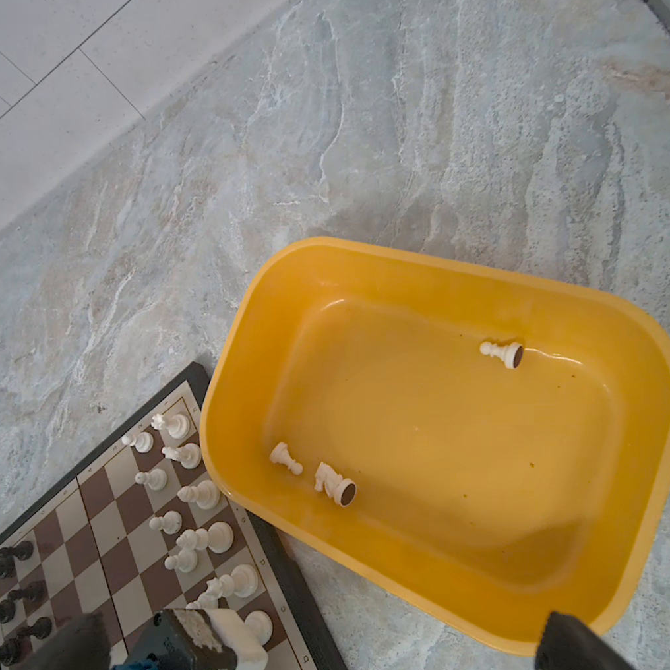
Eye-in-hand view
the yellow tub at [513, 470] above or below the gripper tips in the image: above
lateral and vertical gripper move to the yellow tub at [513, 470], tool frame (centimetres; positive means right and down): 12, 8
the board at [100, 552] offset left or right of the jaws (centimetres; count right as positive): -18
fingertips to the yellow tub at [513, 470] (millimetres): 213
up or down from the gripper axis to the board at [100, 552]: down
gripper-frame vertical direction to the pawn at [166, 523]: down
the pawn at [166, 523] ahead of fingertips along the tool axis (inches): 8
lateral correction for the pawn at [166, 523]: left
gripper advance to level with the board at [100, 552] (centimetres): 21
